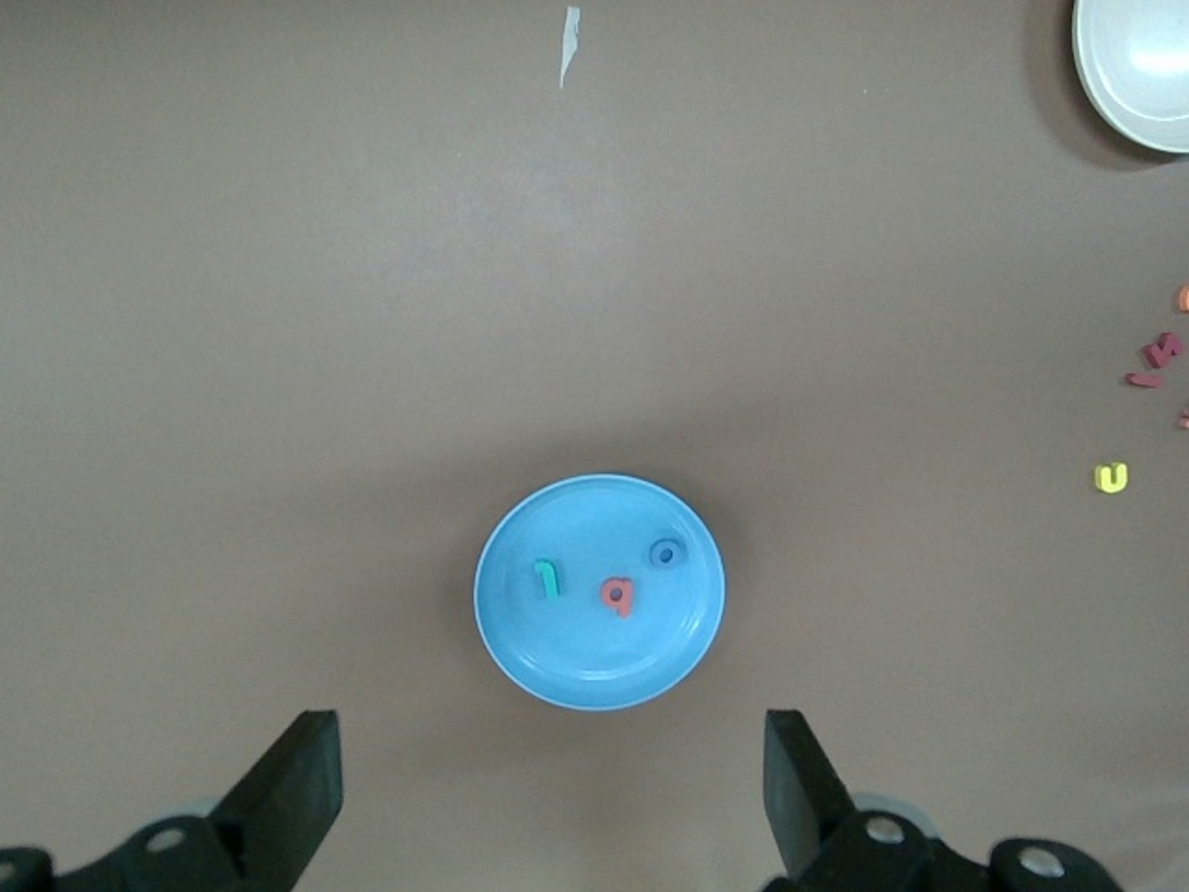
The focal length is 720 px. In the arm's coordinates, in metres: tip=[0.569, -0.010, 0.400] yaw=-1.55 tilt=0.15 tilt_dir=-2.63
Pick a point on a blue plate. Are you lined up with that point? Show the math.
Blue plate: at (601, 580)
Going straight down, the gripper lands at: (548, 419)
Offset right in the image ≈ 0.037 m
Offset up in the image ≈ -0.133 m
Image right, in the arm's axes = (cos(yaw), sin(yaw)) = (cos(-1.55), sin(-1.55)) = (0.021, -1.000)
Image up, in the arm's axes = (-sin(yaw), cos(yaw)) = (1.000, 0.021)
Move = offset right × image right + offset up × image up = 0.037 × (0.021, -1.000) + (-0.133) × (1.000, 0.021) = (-0.132, -0.040) m
New position = tip + move = (0.569, -0.010) + (-0.132, -0.040) = (0.437, -0.050) m
Length of the move = √((-0.132)² + (-0.040)²) = 0.138 m
Lined up (within 0.02 m)? 0.138 ≥ 0.02, so no
